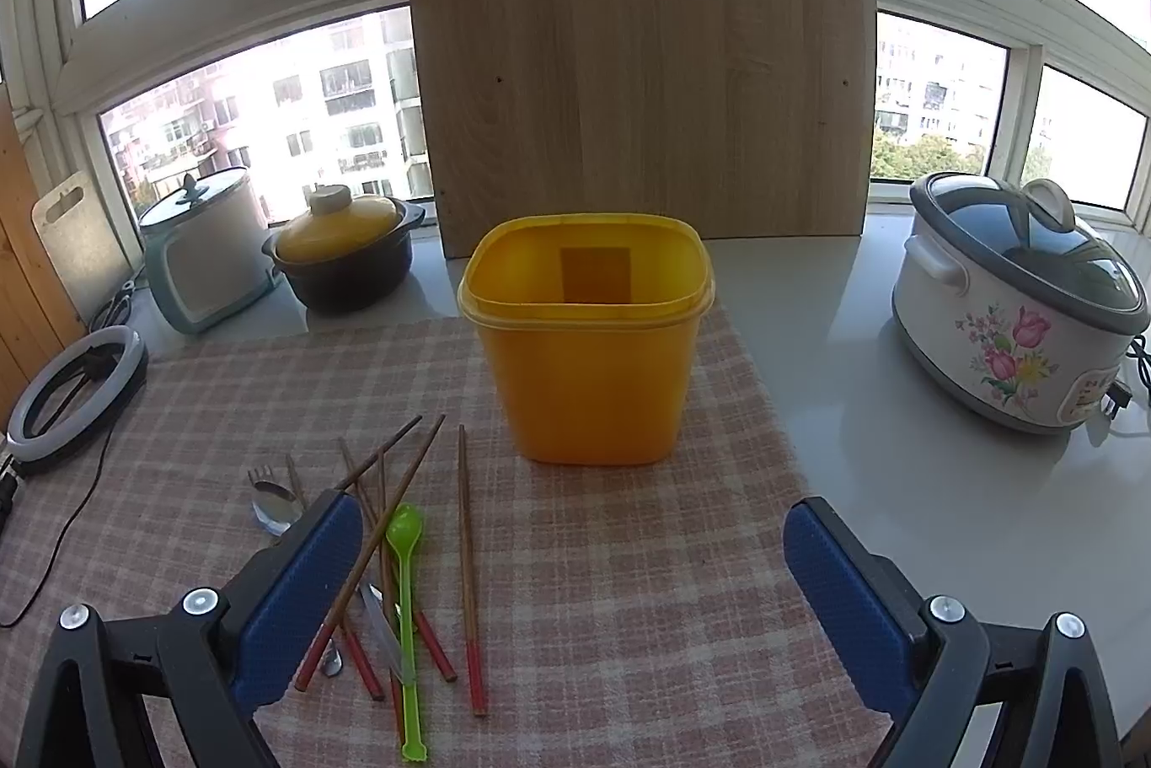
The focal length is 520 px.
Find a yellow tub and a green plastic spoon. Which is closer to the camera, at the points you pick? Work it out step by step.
Yellow tub: at (586, 311), depth ~ 26.2 cm
Green plastic spoon: at (407, 524), depth ~ 30.8 cm
Comparison: 26.2 < 30.8
Closer: yellow tub
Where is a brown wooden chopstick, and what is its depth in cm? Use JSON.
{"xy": [463, 475], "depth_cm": 35.5}
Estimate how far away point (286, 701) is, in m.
0.22
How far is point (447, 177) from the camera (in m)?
0.56
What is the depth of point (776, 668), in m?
0.23
